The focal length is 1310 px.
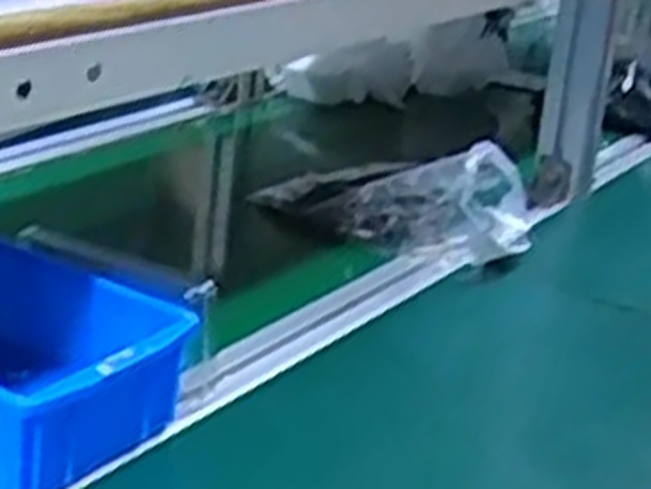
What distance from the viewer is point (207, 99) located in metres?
1.258

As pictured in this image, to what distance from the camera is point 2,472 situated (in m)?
0.621

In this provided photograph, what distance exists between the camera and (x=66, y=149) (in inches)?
44.22

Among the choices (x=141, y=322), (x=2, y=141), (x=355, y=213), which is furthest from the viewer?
(x=2, y=141)

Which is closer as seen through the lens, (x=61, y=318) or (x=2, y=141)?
(x=61, y=318)

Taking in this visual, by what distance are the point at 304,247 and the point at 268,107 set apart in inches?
11.39

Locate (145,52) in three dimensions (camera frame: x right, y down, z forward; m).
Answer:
(-0.186, -0.198, 1.343)

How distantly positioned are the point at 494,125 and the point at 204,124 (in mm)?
291

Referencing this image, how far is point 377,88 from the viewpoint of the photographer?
1.349 m

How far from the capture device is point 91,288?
745 millimetres

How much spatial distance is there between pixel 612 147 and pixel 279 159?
0.336 metres

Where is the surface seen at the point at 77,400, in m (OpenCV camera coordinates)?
(-0.117, 0.073, 0.620)

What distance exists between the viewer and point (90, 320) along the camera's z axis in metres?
0.734

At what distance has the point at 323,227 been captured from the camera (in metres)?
1.049

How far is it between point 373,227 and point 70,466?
39.8 centimetres

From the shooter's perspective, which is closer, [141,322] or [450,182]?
[141,322]

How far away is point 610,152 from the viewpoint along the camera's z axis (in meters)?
1.319

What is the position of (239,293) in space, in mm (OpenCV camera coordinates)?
(-76, 43, 1163)

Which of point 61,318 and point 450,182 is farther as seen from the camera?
point 450,182

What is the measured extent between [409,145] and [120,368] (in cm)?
77.3

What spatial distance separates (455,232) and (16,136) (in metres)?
0.396

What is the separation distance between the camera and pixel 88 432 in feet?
2.100

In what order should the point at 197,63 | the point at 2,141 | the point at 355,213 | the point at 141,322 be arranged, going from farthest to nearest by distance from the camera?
the point at 197,63 → the point at 2,141 → the point at 355,213 → the point at 141,322
